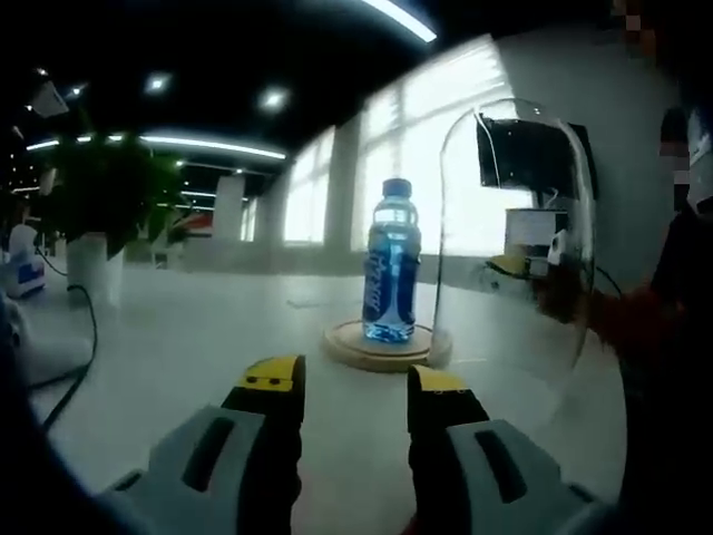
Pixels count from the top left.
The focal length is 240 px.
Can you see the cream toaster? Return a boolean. false
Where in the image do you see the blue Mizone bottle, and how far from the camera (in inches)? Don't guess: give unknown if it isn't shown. (x=390, y=278), 11.2 inches
